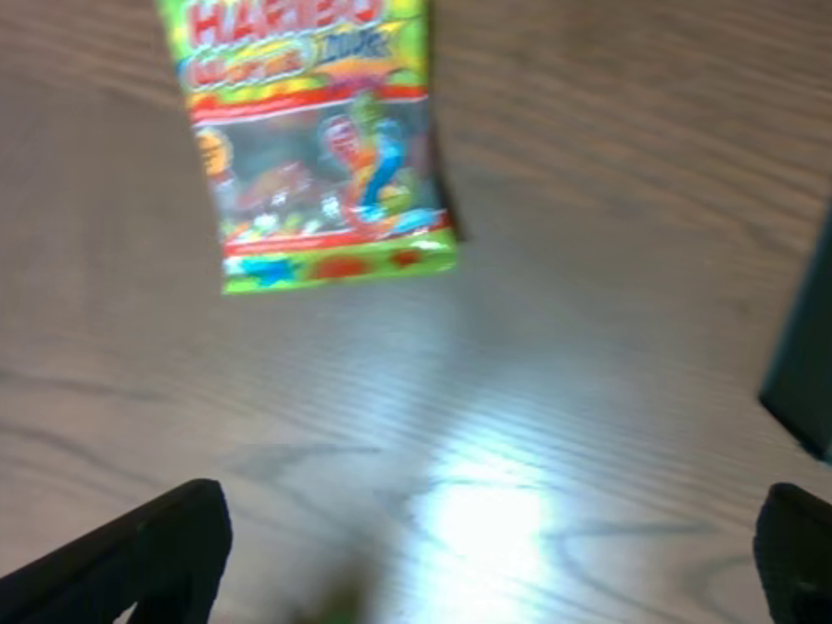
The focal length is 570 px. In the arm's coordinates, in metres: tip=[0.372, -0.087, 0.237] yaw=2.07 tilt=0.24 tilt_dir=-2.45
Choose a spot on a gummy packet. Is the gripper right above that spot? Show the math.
Gummy packet: pixel (300, 70)
Where the gripper would land: (505, 280)
Error right in the picture ≈ -0.107 m
Error up in the picture ≈ 0.112 m
Picture right, in the arm's axes = (cos(yaw), sin(yaw)) = (cos(2.07), sin(2.07)) = (-0.479, 0.878)
Picture up, in the arm's axes = (-sin(yaw), cos(yaw)) = (-0.878, -0.479)
Move = error right × picture right + error up × picture up = -0.107 × (-0.479, 0.878) + 0.112 × (-0.878, -0.479) = (-0.047, -0.148) m
Goal = tip + move = (0.372, -0.087) + (-0.047, -0.148) = (0.325, -0.235) m
Length of the move = √((-0.047)² + (-0.148)²) = 0.155 m
Lined up (within 0.02 m)? 0.155 ≥ 0.02, so no
